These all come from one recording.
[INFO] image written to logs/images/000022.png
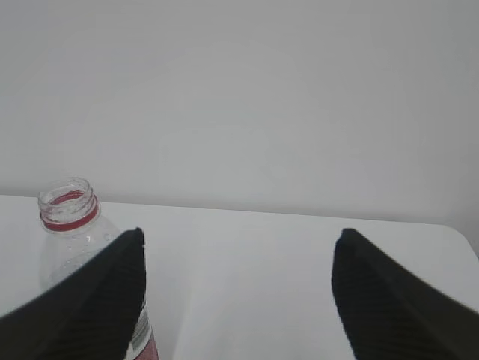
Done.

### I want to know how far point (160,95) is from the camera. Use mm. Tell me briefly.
Point (160,95) is at a depth of 471 mm.

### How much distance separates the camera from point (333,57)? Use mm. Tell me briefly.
Measured from the camera, point (333,57) is 420 mm away.

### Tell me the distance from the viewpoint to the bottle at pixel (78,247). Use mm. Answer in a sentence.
The range from the camera to the bottle at pixel (78,247) is 216 mm.

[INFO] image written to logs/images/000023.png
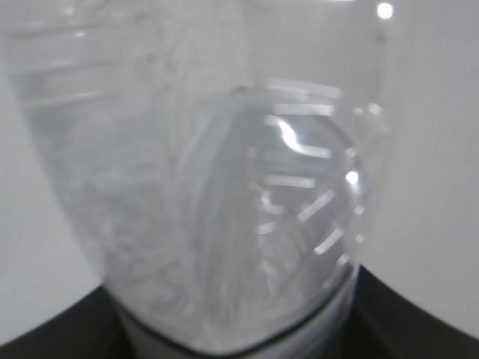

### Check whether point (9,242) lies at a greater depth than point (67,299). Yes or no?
No.

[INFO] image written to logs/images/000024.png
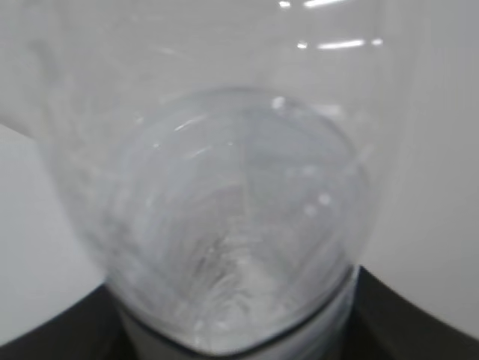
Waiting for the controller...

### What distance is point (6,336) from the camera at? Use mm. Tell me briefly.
Point (6,336) has a depth from the camera of 279 mm.

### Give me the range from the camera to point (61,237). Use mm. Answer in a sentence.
The estimated depth of point (61,237) from the camera is 385 mm.

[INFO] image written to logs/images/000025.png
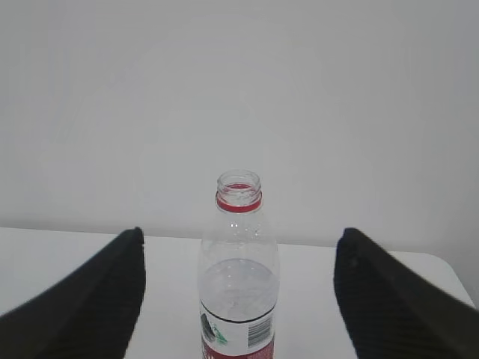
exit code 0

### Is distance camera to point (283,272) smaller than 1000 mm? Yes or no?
Yes.

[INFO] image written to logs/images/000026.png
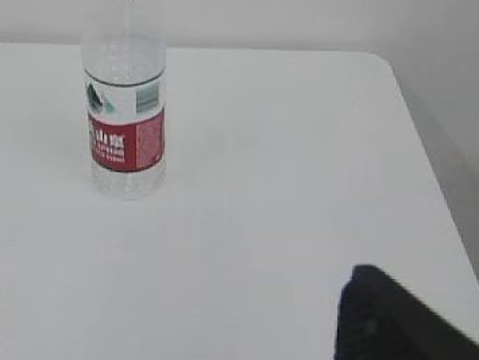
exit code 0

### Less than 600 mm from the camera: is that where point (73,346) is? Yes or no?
Yes.

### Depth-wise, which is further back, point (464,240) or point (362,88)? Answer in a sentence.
Ranking point (464,240) and point (362,88) by depth, the farther comes out as point (464,240).

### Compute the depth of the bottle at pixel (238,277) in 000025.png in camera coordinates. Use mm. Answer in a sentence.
The estimated depth of the bottle at pixel (238,277) in 000025.png from the camera is 254 mm.

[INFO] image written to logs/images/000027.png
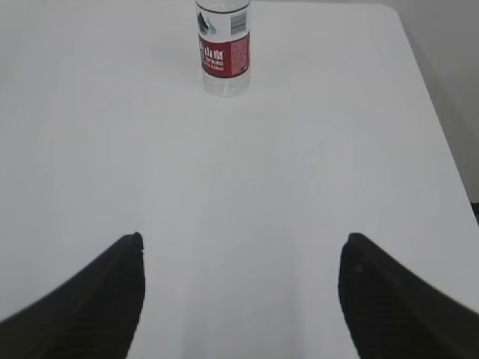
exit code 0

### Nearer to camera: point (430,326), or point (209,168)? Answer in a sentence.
In the depth comparison of point (430,326) and point (209,168), the closer one is point (430,326).

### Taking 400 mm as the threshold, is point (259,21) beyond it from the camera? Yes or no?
Yes.

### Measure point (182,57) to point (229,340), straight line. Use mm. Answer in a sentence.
A string stretched from point (182,57) to point (229,340) would measure 384 mm.

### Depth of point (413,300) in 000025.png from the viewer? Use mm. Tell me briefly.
Measured from the camera, point (413,300) in 000025.png is 76 mm away.

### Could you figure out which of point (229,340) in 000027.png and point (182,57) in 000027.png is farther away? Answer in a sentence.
Between point (229,340) in 000027.png and point (182,57) in 000027.png, the greater distance from the camera belongs to point (182,57) in 000027.png.

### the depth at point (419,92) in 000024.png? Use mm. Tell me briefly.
Point (419,92) in 000024.png appears at a camera distance of 440 mm.

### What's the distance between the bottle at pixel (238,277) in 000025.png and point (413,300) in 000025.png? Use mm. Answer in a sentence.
Point (413,300) in 000025.png lies at a distance from the bottle at pixel (238,277) in 000025.png of about 188 mm.

